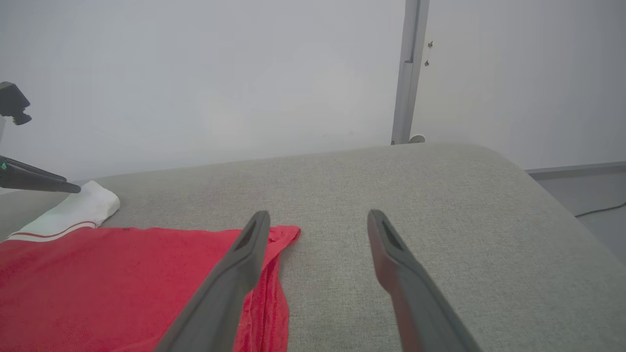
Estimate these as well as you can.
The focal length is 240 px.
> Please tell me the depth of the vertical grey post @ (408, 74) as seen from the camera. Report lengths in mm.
573
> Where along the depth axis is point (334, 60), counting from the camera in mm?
527
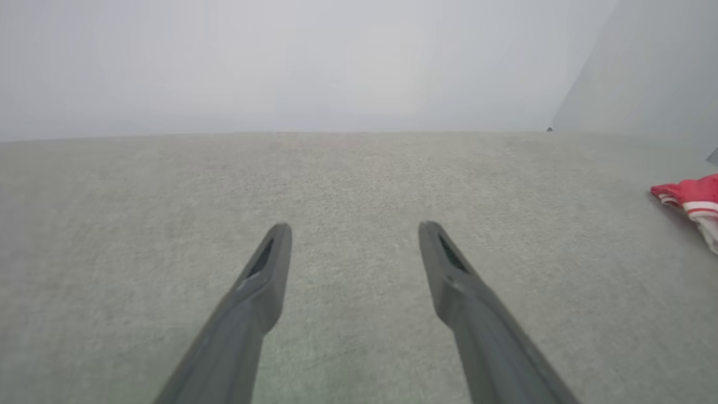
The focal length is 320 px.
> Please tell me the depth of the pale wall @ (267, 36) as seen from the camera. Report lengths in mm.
398
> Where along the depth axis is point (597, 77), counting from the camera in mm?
650
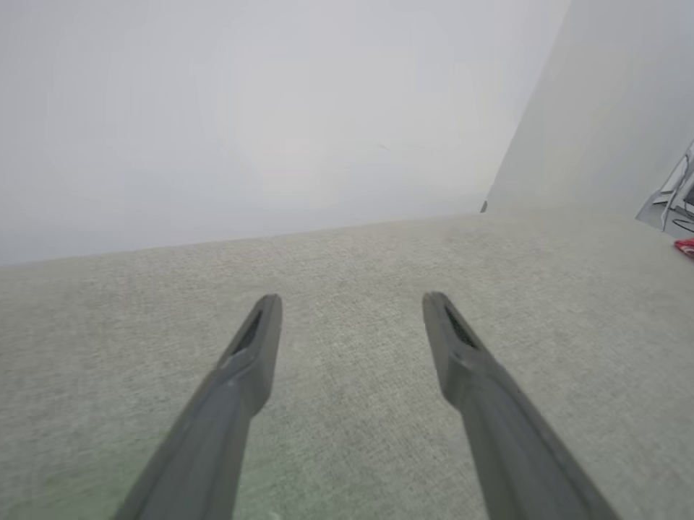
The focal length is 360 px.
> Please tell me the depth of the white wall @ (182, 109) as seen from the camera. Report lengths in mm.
334
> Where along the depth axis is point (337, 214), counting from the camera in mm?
499
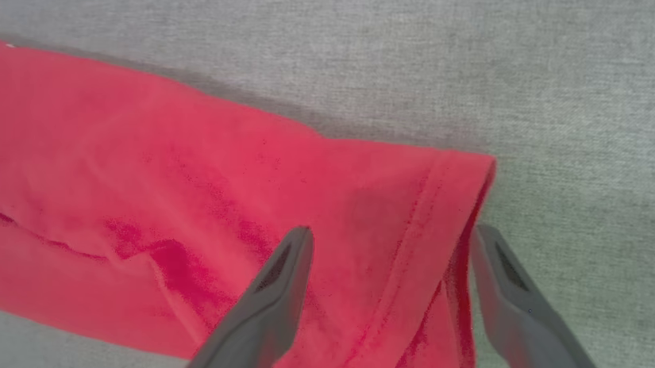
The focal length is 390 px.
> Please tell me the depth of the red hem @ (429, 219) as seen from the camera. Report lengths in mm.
129
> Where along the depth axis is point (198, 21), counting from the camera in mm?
191
